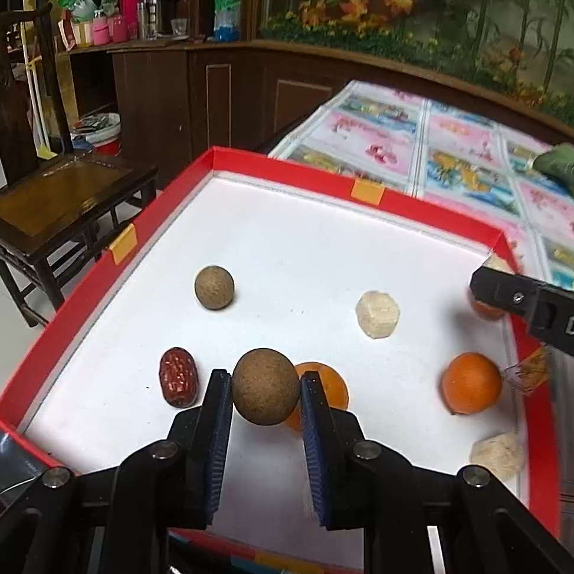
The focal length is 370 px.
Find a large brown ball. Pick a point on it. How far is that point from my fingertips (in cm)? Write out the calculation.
Where the fingertips would meet: pixel (265, 381), depth ~ 13.1 cm
Large brown ball: pixel (264, 383), depth ~ 11.1 cm
Ahead = object depth - fingertip depth = 11.1 - 13.1 = -2.0 cm
Right of the fingertips ~ 0.0 cm
Down from the fingertips ~ -0.5 cm
Total distance = sqrt(ahead**2 + right**2 + down**2) = sqrt((-2.0)**2 + 0.0**2 + (-0.5)**2) = 2.1 cm
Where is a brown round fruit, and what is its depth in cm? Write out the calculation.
Location: (212, 284)
Opposite edges: (214, 265), (214, 310)
Apparent size = 310 - 265 = 45 px
Physical size ~ 2.4 cm
Distance from the camera = focal length * physical size / apparent size = 370 * 2.4 / 45 = 19.7 cm
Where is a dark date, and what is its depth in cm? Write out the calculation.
Location: (176, 367)
Opposite edges: (159, 381), (197, 374)
Apparent size = sqrt((197 - 159)**2 + (381 - 374)**2) = 39 px
Physical size ~ 1.7 cm
Distance from the camera = focal length * physical size / apparent size = 370 * 1.7 / 39 = 16.1 cm
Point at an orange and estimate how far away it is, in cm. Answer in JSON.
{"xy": [471, 383], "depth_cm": 15.3}
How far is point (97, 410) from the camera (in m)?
0.154
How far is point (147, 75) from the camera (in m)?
1.292
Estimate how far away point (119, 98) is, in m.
1.414
